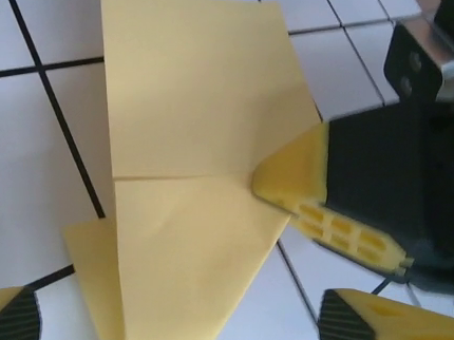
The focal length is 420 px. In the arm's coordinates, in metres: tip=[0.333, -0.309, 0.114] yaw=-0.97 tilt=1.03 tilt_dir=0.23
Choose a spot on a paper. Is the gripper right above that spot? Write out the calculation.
Paper: pixel (186, 143)
Where the gripper would land: (50, 331)
Error right in the picture ≈ 0.036 m
Error up in the picture ≈ 0.075 m
Picture right, in the arm's axes = (cos(yaw), sin(yaw)) = (cos(-0.97), sin(-0.97)) = (0.565, -0.825)
Picture up, in the arm's axes = (-sin(yaw), cos(yaw)) = (0.825, 0.565)
Move = error right * picture right + error up * picture up = 0.036 * (0.565, -0.825) + 0.075 * (0.825, 0.565) = (0.082, 0.013) m
Goal = tip + move = (0.333, -0.309) + (0.082, 0.013) = (0.415, -0.296) m
Length of the move = sqrt(0.082^2 + 0.013^2) = 0.083 m
Lined up (within 0.02 m)? 0.083 >= 0.02, so no
